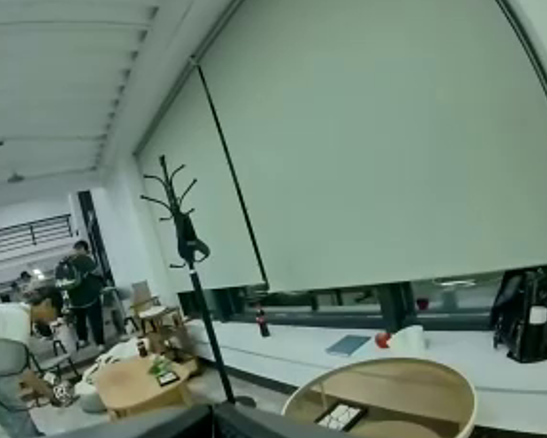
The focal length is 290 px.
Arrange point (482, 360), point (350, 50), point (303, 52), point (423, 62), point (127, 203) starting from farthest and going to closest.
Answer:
point (127, 203), point (303, 52), point (350, 50), point (423, 62), point (482, 360)

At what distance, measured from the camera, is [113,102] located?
271.4cm

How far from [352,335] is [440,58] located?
1376 millimetres

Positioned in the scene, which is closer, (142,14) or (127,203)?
(142,14)

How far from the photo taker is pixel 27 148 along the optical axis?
8.492ft

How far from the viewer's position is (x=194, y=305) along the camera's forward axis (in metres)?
3.239

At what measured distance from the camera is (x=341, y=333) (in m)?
1.639

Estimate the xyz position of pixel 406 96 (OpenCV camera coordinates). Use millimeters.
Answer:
(565, -521, 1194)

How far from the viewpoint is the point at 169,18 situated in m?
1.864

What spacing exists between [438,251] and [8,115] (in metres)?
3.407

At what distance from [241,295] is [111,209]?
2.510 metres

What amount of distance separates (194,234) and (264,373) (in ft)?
3.656

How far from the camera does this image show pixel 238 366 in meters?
2.137

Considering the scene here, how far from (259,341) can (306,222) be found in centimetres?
91.9

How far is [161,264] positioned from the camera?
3.243 meters

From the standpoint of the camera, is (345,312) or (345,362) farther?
(345,312)

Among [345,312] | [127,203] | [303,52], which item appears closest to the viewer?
[303,52]

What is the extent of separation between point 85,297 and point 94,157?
76.33 inches

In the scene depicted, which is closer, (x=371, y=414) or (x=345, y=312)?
(x=371, y=414)

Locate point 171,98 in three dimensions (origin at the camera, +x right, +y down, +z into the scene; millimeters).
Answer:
(-897, -1130, 2510)

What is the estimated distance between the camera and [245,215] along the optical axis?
2069 millimetres

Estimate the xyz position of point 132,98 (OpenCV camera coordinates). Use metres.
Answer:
(-1.282, -1.188, 2.507)

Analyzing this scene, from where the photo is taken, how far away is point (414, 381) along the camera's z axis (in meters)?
0.978
